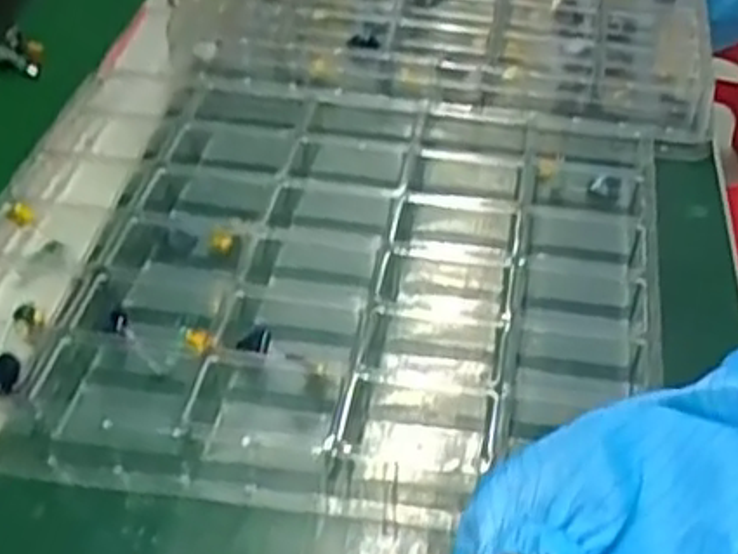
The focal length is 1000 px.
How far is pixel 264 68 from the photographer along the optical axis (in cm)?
56.2

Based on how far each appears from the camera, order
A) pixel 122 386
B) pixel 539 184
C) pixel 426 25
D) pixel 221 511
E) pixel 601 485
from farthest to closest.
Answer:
pixel 426 25 > pixel 539 184 > pixel 122 386 > pixel 221 511 > pixel 601 485

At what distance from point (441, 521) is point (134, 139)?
275 millimetres

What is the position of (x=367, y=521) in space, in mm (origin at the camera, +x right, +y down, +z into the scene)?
(-1, 89, 357)

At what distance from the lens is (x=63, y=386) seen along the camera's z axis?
16.07 inches

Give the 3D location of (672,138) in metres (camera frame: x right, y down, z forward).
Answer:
(0.165, -0.075, 0.533)

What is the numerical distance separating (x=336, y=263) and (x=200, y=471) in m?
0.125

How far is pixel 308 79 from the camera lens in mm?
554

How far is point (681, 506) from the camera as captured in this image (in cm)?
24.3

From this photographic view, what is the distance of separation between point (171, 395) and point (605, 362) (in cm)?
17.8

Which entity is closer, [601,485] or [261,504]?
[601,485]

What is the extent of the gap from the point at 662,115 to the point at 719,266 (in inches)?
3.81

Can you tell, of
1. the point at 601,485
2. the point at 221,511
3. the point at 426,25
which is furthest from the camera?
the point at 426,25

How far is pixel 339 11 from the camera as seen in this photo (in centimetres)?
59.4

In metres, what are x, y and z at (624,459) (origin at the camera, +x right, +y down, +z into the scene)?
(0.067, 0.048, 0.254)

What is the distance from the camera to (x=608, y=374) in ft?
1.341

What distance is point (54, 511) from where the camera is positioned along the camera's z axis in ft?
1.198

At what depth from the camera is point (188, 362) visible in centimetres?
41.3

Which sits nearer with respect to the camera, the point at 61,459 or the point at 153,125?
the point at 61,459

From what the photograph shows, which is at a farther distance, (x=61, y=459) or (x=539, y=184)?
(x=539, y=184)

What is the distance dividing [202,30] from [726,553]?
1.429 feet

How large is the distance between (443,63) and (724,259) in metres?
0.186

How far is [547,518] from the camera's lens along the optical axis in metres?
0.239
